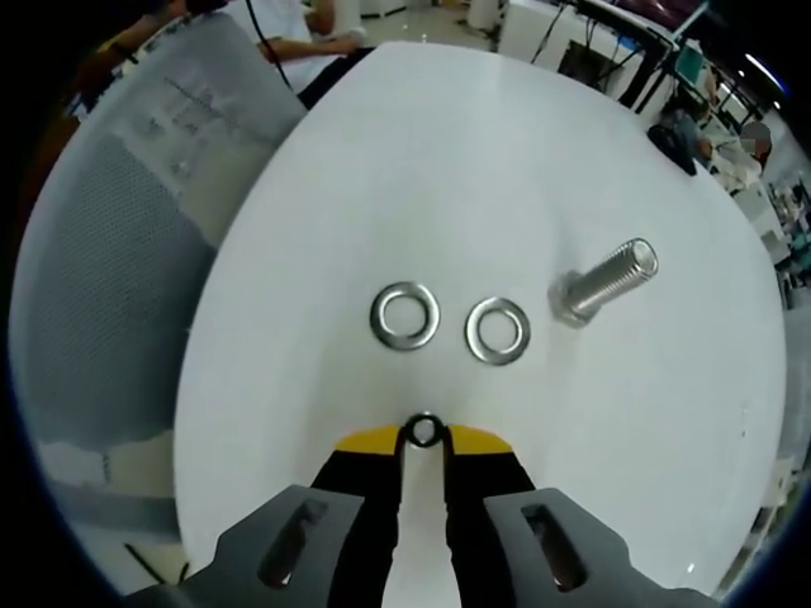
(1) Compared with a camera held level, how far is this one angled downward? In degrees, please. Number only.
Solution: 73
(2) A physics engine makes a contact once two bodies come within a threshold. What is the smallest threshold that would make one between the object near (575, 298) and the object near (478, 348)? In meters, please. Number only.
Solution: 0.018
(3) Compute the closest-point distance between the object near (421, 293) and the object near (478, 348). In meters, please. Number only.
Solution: 0.013
